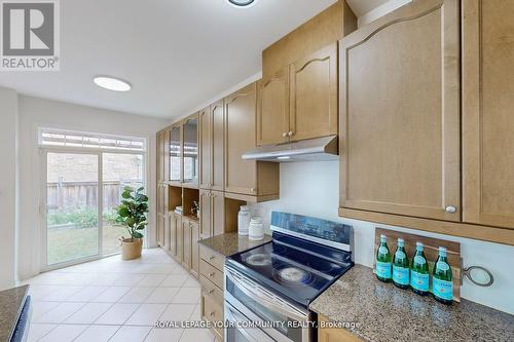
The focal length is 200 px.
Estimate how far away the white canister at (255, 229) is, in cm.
202.5
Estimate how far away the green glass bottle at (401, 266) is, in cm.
115.7
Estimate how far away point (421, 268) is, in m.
1.097
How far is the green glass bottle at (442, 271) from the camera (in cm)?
102.6
